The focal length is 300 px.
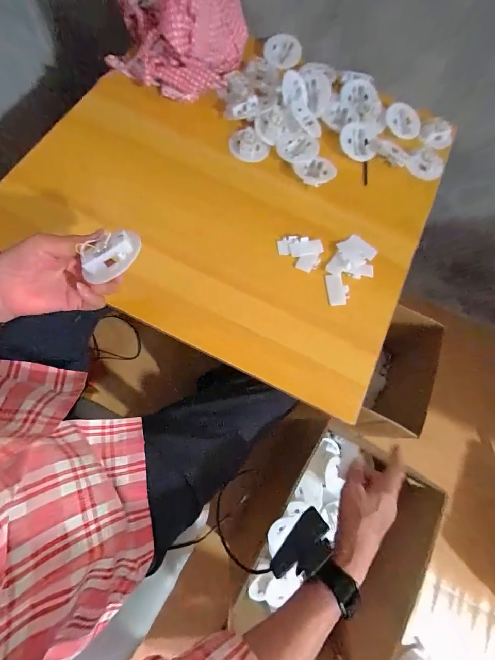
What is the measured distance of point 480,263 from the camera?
78.5 centimetres

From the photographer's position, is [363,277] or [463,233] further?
[463,233]

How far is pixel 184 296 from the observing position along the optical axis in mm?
423

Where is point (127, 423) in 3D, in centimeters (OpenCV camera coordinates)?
(-15.9, 12.3, 40.4)

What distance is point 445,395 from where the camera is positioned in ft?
3.09

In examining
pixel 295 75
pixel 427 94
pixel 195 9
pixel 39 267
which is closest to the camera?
pixel 39 267

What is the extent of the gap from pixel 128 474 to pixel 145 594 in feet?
0.62

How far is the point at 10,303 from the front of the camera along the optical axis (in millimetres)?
299

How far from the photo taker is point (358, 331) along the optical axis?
0.42 m

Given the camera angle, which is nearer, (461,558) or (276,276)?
(276,276)

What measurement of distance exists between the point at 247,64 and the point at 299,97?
5.20 inches

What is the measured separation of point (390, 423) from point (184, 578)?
1.939ft

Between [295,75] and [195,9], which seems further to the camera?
[295,75]

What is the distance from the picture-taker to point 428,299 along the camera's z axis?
0.90 m

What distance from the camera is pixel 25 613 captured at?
0.23 meters

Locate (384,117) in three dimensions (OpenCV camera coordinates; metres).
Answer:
(0.236, -0.365, 0.524)

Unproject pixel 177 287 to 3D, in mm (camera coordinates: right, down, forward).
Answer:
(-98, -59, 426)

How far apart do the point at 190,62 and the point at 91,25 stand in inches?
12.78

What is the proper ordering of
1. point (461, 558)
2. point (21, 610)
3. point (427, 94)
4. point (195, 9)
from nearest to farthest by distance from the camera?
point (21, 610)
point (195, 9)
point (427, 94)
point (461, 558)

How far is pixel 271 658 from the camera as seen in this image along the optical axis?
0.801ft

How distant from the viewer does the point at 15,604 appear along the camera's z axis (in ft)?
0.75

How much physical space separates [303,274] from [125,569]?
1.366 ft

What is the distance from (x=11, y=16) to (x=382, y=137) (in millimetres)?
779
